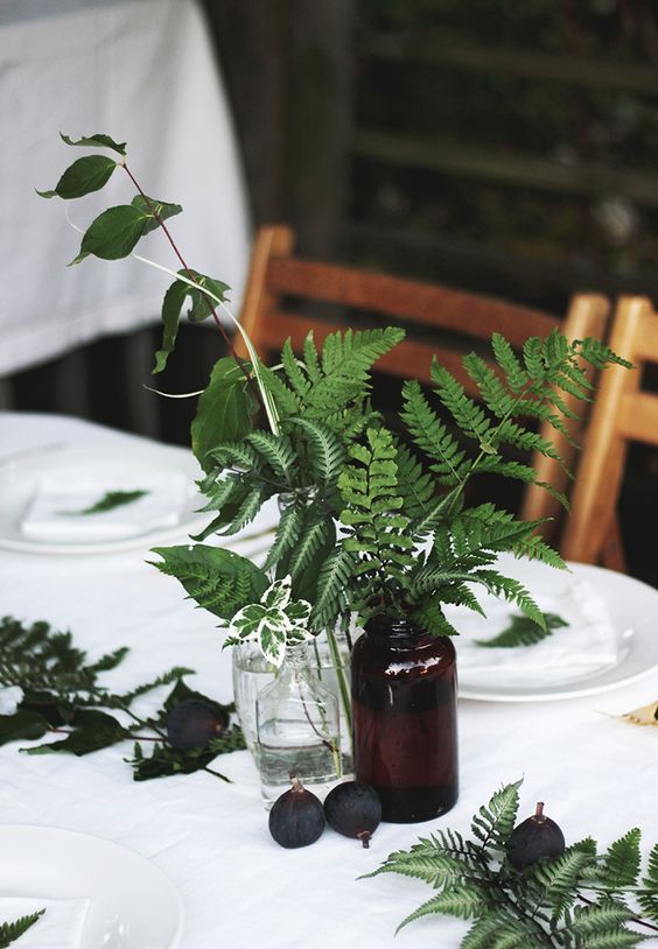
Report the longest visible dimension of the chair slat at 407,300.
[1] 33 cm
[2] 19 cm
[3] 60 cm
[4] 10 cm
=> [1] 33 cm
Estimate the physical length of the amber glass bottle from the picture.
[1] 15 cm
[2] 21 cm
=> [1] 15 cm
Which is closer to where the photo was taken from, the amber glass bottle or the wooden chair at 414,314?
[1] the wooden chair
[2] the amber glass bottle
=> [2] the amber glass bottle
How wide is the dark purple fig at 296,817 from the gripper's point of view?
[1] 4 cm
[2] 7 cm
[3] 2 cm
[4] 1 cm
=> [1] 4 cm
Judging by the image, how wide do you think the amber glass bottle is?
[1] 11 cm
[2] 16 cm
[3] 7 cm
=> [3] 7 cm
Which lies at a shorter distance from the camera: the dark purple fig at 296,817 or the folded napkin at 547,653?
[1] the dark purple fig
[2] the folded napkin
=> [1] the dark purple fig
